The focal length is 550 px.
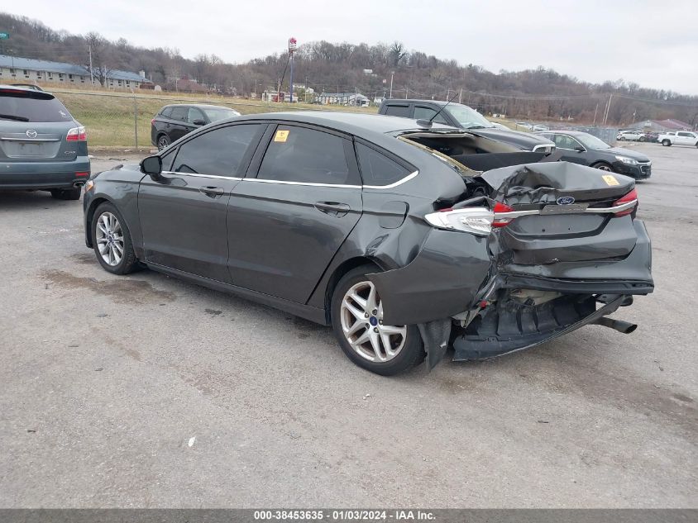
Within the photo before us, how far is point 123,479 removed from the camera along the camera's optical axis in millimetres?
2570

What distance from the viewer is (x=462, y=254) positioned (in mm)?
3202

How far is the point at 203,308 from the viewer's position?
15.5 feet

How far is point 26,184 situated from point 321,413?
671 cm

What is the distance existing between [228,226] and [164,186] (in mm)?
975

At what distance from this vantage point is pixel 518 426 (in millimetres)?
3116

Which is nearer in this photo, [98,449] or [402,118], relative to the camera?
[98,449]

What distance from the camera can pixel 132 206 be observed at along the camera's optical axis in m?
5.16

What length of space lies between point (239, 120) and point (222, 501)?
307 centimetres

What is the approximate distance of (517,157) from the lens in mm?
4173

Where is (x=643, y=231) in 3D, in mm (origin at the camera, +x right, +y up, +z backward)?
(2119, 215, -3959)

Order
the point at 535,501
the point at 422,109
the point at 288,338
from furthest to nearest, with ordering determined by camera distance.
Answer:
the point at 422,109 > the point at 288,338 > the point at 535,501

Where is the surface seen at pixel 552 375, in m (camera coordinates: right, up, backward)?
(1.40, -0.78, -3.76)

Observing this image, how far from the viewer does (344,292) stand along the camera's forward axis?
12.2 ft

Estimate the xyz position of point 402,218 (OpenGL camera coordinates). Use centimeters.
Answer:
(33, 27, -339)

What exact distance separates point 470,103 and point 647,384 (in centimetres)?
5836

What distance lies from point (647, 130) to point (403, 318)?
88345mm

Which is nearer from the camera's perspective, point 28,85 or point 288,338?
point 288,338

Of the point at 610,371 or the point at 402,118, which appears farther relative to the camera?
the point at 402,118

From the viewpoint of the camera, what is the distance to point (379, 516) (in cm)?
240

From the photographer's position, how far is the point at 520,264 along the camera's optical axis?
3499 mm

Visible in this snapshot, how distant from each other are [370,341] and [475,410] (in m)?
0.80

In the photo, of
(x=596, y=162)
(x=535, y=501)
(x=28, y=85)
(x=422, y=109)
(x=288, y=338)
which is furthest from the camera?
(x=596, y=162)
